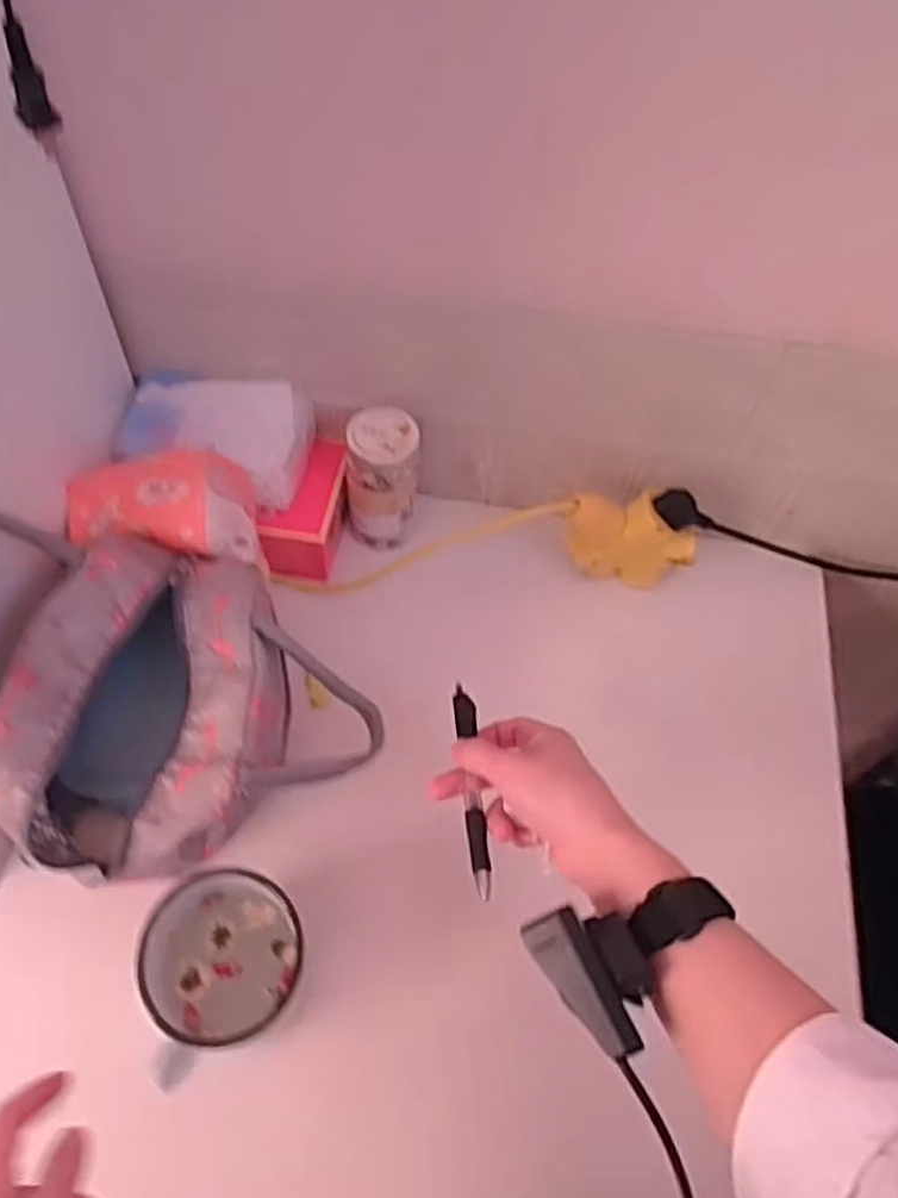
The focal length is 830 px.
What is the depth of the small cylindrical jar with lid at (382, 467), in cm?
69.8
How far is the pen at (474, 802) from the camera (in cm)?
52.3
